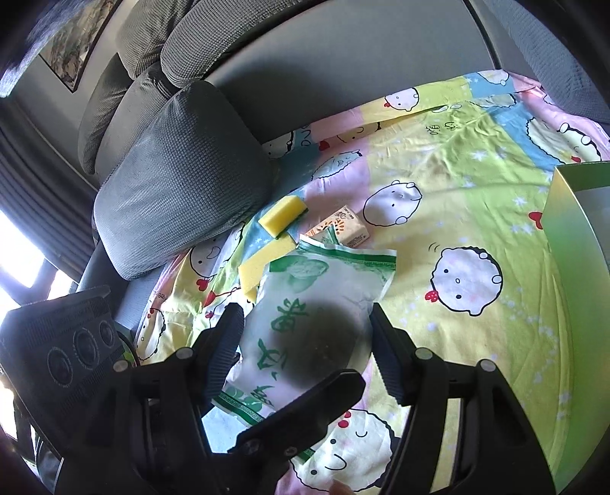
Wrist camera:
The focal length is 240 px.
From the look of it, pixel x=312, y=373 is 10 cm from the camera.
Looking through the camera, pixel x=122, y=307 is about 67 cm away.
Between pixel x=443, y=115 and pixel x=488, y=253, the one that comes first in depth is pixel x=488, y=253.
Along the camera's viewing axis, pixel x=288, y=387 is 10 cm out.
Pixel x=312, y=373 and pixel x=122, y=307 sit about 93 cm from each other.
Looking through the camera, pixel x=464, y=232 is about 19 cm away.
